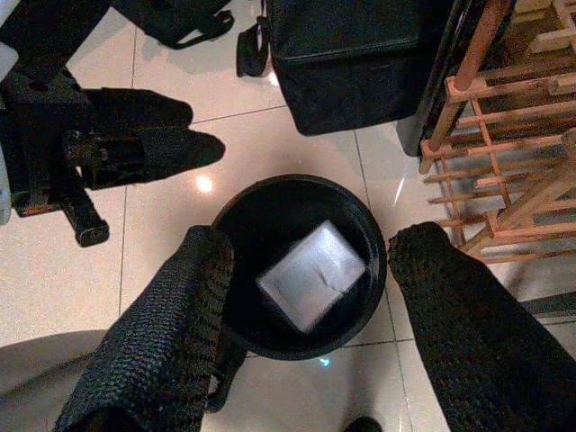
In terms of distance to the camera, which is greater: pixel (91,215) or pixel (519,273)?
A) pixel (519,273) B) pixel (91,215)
A

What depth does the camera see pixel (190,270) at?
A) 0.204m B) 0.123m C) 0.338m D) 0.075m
D

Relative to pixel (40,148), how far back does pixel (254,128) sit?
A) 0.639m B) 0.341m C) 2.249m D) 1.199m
A

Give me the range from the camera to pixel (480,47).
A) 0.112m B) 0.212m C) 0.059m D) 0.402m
D

